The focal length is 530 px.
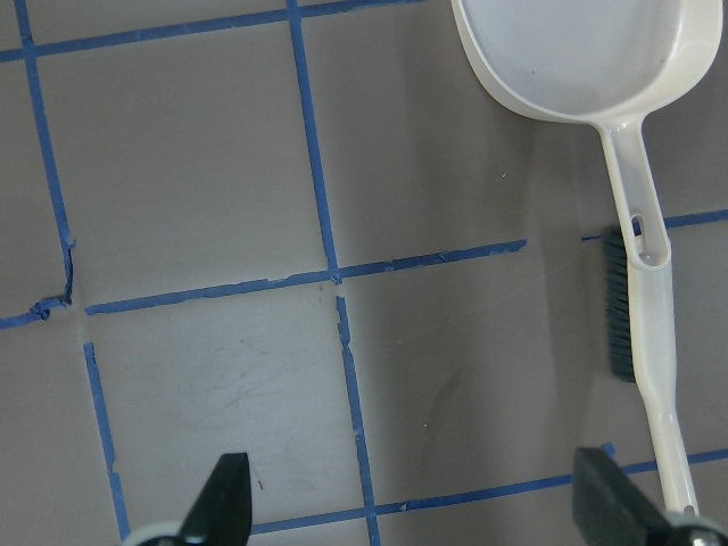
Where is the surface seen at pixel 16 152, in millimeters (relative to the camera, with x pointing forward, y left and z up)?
(479, 319, 111)

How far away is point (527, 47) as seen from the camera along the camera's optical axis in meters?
0.49

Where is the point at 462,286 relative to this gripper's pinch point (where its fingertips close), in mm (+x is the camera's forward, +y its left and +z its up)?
(343, -78, 47)

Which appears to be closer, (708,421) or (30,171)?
(30,171)

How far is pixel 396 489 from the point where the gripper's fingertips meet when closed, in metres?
0.39

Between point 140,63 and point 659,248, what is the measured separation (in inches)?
18.67

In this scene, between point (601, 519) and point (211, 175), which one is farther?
point (211, 175)

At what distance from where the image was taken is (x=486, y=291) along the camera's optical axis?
504 mm

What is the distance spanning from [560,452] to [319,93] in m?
0.41

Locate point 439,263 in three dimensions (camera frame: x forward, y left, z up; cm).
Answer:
(50.1, -6.9, 1.1)

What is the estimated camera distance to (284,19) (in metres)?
0.48

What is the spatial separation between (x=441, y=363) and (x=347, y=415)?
104 millimetres

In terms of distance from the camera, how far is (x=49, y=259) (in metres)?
0.49

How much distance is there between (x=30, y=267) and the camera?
0.49 metres

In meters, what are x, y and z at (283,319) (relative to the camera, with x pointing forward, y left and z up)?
(0.500, 0.079, -0.042)

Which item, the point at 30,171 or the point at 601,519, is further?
the point at 30,171

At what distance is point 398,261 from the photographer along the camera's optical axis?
0.50m

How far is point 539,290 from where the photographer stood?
1.660 ft

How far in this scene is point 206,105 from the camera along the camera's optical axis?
48.1 centimetres

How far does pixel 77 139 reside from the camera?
0.48 metres

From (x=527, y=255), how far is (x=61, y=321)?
0.44m

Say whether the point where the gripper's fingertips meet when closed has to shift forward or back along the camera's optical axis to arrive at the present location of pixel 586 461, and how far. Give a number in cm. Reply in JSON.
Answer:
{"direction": "back", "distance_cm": 2.3}

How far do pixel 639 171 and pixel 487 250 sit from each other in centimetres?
14.3

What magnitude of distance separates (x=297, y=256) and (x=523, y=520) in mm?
344

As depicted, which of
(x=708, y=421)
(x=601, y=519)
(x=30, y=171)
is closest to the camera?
(x=601, y=519)

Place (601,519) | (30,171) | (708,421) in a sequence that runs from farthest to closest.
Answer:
(708,421) → (30,171) → (601,519)

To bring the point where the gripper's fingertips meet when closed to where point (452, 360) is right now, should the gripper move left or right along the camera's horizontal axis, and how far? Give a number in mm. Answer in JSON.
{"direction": "right", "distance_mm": 70}
